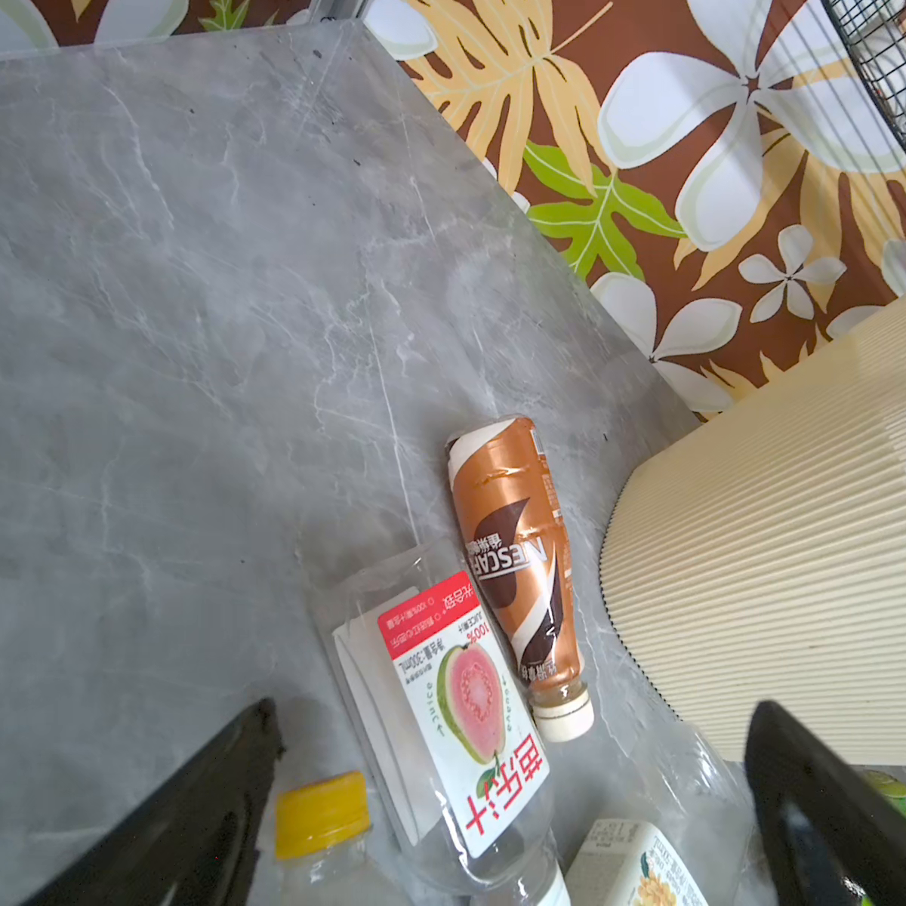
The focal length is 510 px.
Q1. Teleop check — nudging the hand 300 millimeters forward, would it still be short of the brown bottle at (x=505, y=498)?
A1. no

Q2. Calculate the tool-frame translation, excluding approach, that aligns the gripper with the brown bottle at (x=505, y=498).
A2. 2 millimeters left; 58 millimeters down

